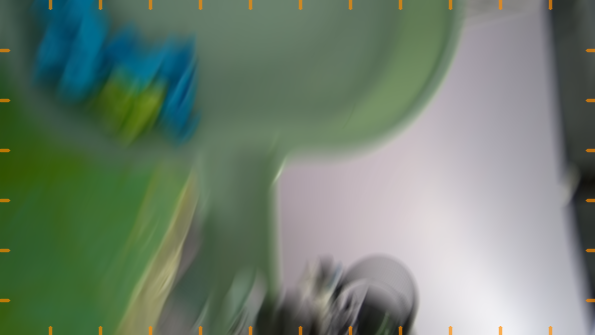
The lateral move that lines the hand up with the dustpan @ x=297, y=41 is 0.4 inches to the right.
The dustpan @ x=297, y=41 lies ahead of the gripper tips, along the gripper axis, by 1.9 inches.
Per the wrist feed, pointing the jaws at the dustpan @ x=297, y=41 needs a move up.
